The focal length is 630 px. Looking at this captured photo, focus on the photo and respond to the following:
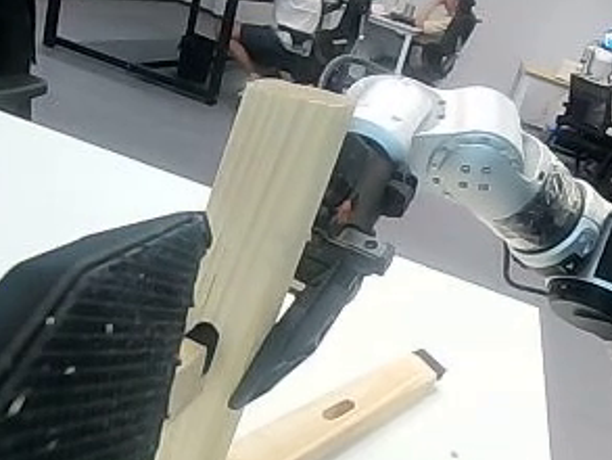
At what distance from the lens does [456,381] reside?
57.4 cm

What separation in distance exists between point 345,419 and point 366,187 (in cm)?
22.5

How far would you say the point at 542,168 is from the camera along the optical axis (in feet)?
1.20

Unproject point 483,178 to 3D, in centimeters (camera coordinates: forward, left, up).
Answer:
(34.9, -10.1, 2.9)

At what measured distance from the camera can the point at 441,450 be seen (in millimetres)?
488

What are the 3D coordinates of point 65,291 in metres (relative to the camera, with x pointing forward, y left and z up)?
(0.070, 0.024, -0.006)

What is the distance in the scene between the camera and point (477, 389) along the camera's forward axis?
572 millimetres

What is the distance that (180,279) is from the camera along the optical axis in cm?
9.2

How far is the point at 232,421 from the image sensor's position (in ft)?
0.85

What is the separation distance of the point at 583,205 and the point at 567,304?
2.73 inches

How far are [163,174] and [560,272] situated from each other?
1.781 feet

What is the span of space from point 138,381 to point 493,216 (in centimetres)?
32.4

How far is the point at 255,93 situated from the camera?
228 millimetres

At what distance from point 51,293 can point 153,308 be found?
1.8 cm

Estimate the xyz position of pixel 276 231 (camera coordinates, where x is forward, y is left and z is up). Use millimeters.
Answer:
(232, 10, 0)

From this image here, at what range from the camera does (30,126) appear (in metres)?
0.85

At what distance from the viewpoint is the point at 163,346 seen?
9.0 centimetres
